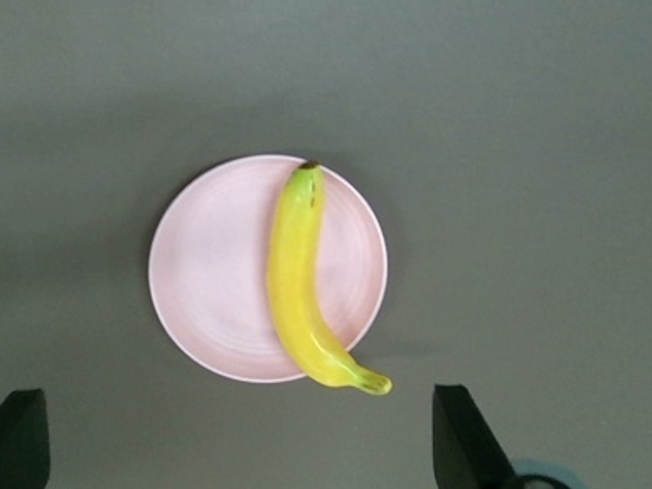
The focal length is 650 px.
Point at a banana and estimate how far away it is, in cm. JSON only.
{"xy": [307, 339], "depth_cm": 53.1}
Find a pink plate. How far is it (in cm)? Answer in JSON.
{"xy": [209, 241], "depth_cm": 55.0}
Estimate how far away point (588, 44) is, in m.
0.553
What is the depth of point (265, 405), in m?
0.587
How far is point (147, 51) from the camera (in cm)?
52.3
